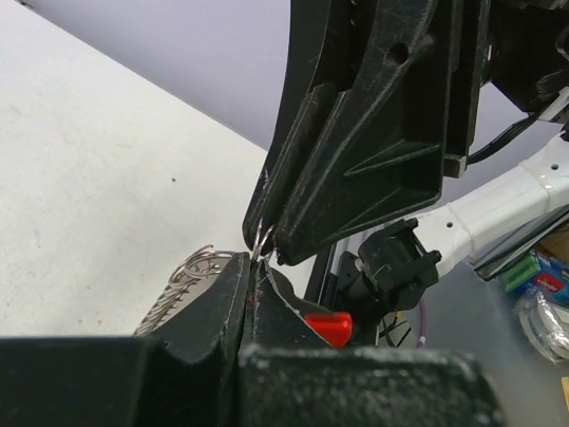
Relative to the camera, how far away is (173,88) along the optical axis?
0.777 meters

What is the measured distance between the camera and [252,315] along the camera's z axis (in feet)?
0.298

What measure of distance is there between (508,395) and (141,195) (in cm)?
58.8

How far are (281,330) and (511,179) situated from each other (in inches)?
17.70

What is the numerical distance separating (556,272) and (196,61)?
0.754m

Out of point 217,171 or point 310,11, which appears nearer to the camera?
point 310,11

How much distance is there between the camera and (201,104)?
2.569 feet

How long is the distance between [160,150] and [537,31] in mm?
494

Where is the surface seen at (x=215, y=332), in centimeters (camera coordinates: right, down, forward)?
(-1.3, 2.3, 8.0)

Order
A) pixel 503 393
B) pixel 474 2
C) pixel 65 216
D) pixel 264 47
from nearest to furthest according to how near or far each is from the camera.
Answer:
pixel 474 2, pixel 65 216, pixel 503 393, pixel 264 47

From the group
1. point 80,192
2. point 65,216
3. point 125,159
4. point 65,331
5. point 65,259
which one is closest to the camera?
point 65,331

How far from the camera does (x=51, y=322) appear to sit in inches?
14.66

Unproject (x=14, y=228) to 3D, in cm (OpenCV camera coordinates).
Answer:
(-28.2, 1.6, 41.6)

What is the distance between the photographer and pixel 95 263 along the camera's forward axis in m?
0.434

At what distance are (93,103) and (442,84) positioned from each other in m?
0.585

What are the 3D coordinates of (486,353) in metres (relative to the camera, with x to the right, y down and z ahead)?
(0.309, 0.215, 0.646)

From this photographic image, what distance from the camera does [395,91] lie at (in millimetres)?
156

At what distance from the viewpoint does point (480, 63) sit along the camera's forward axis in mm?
161

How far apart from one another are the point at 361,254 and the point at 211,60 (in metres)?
0.449

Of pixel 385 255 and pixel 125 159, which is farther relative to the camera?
pixel 125 159

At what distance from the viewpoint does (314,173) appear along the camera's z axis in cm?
14.7

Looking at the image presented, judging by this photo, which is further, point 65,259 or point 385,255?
point 385,255

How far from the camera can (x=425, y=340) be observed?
0.602 meters
